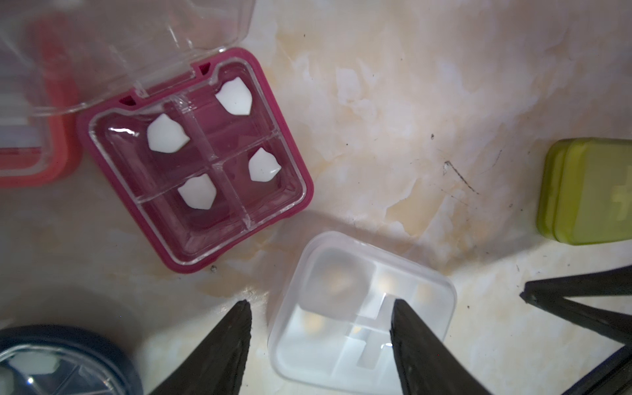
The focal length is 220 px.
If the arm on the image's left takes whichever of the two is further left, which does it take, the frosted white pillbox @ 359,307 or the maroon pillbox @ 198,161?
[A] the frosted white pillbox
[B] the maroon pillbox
[B]
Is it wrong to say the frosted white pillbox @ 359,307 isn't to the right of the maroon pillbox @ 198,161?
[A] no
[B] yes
[B]
